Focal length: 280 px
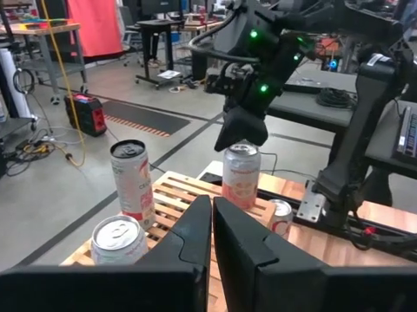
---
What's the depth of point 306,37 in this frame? about 407 mm
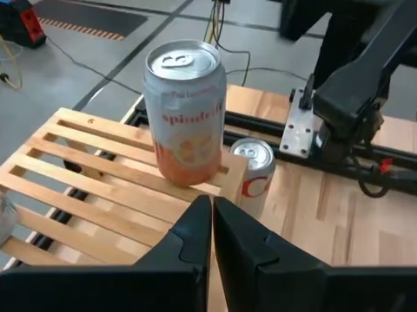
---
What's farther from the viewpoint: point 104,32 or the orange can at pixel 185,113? point 104,32
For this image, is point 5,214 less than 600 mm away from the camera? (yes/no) yes
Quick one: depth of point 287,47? about 2416 mm
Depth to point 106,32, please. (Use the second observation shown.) about 2591 mm
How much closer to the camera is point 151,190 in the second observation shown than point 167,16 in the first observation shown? 4089 mm
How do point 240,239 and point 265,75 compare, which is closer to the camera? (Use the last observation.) point 240,239
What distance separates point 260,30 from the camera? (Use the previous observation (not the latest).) about 364 mm
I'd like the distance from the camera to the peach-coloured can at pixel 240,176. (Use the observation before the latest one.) about 485 mm
